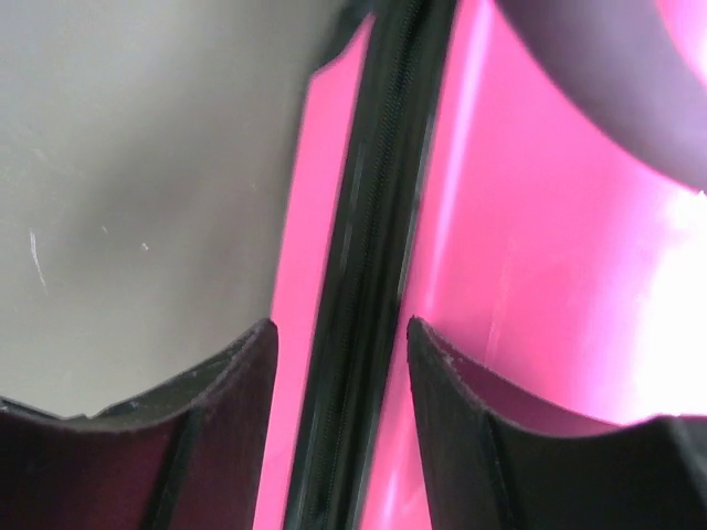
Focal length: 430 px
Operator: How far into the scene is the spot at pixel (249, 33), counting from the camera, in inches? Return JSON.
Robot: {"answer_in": 9.9}
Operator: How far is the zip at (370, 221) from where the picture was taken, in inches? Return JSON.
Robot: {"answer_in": 6.3}
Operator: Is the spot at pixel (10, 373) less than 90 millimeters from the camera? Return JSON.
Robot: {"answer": false}
